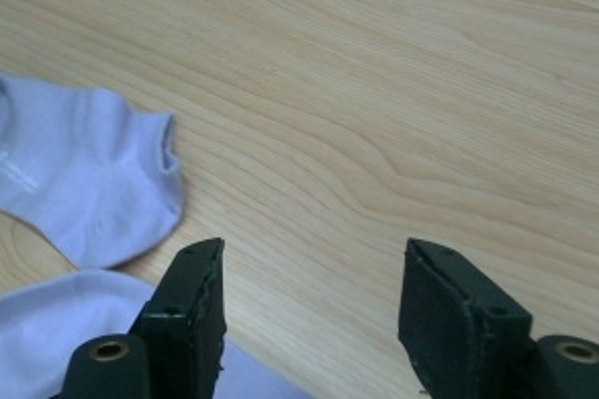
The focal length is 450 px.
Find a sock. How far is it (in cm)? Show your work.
Location: (45, 146)
Edge pixels: (16, 215), (102, 88)
Size in the image = √((102 − 16)² + (215 − 88)²) = 153 px
Physical size ≈ 7.8 cm
Depth = focal length × physical size ÷ size in the image = 450 × 7.8 ÷ 153 = 22.9 cm
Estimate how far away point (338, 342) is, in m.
0.166
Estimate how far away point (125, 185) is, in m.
0.214
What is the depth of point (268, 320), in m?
0.175
